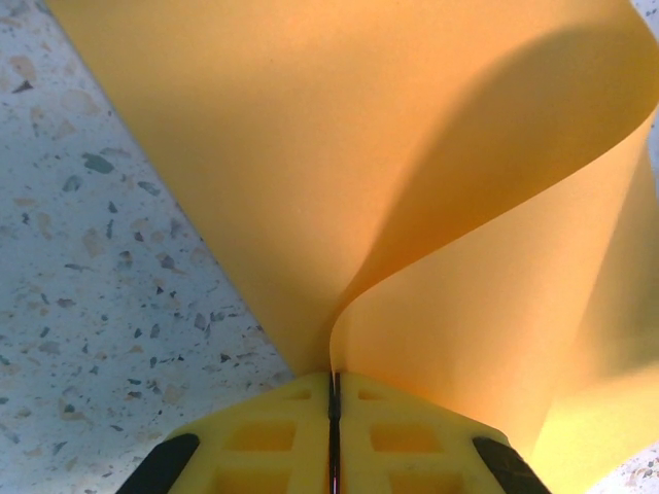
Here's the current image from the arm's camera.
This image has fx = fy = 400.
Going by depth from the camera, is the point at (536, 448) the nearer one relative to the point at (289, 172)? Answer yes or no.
No.

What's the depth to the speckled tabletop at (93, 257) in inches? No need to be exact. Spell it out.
Three inches.

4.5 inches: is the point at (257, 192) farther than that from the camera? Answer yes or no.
No.

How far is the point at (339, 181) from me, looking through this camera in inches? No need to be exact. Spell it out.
Three inches.

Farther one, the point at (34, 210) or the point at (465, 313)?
The point at (465, 313).

